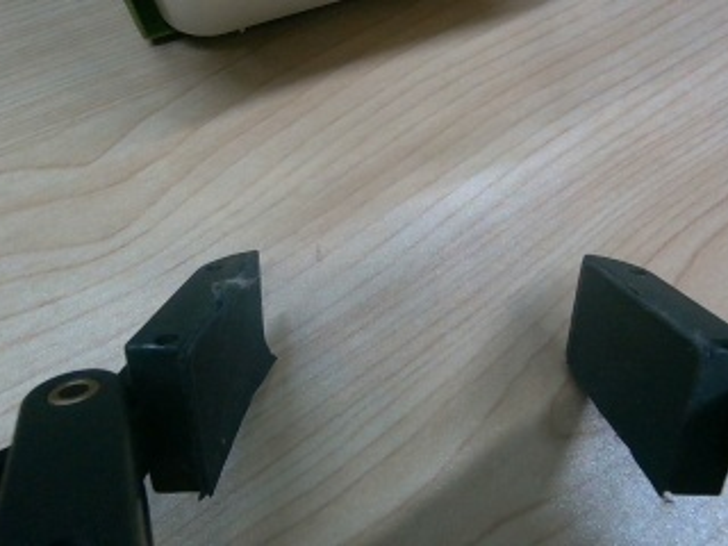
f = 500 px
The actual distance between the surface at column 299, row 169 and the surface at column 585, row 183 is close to 75 millimeters.
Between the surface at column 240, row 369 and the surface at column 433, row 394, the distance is 43 millimeters.
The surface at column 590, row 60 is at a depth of 148 millimeters.
